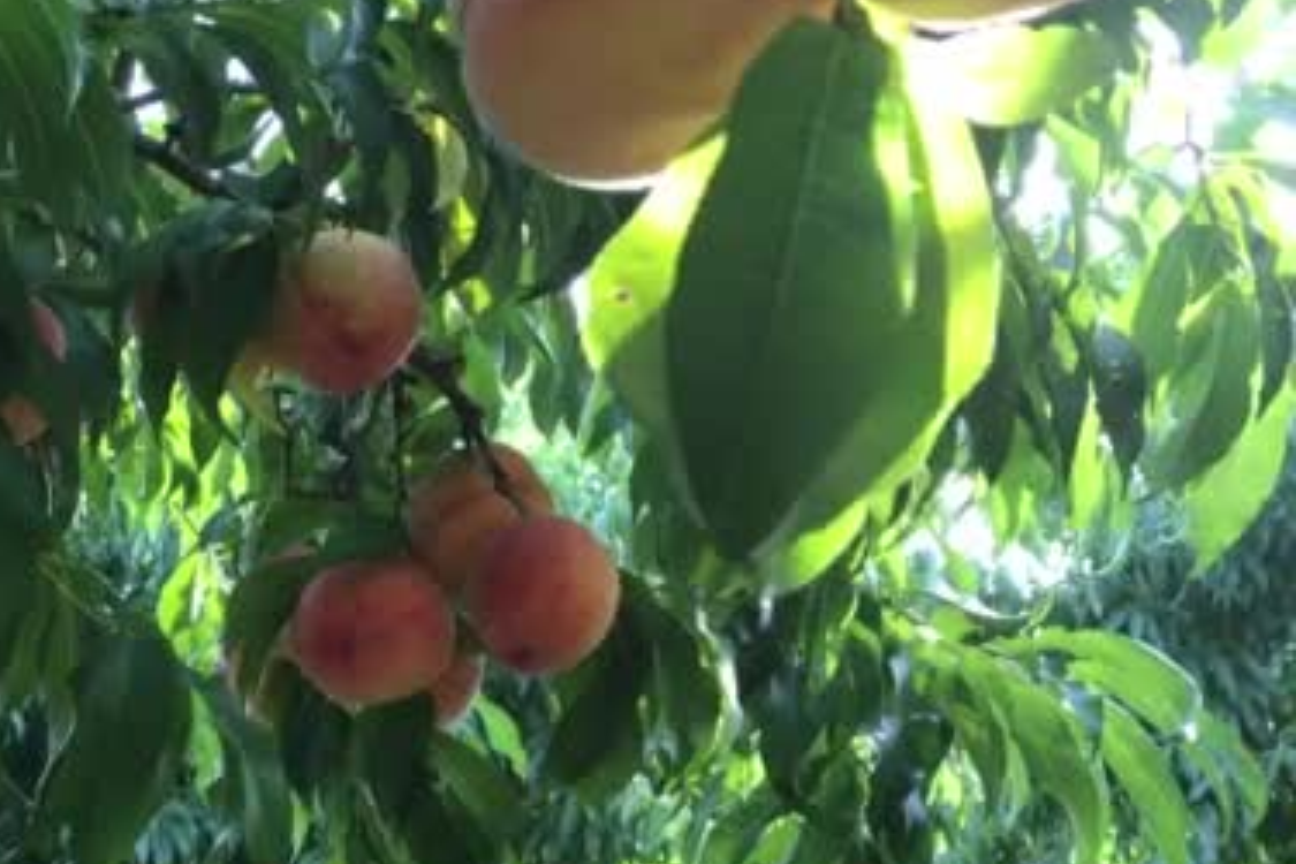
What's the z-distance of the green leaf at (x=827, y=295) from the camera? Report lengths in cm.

That's 70.3 cm.

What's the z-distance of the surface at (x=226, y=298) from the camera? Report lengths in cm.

That's 121.1 cm.

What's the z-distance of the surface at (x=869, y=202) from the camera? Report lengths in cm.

That's 70.9 cm.

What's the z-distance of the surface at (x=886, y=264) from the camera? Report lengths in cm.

That's 70.6 cm.

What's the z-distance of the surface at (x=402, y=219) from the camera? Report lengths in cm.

That's 130.1 cm.

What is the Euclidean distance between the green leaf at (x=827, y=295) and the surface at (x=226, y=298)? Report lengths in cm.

I get 52.6 cm.

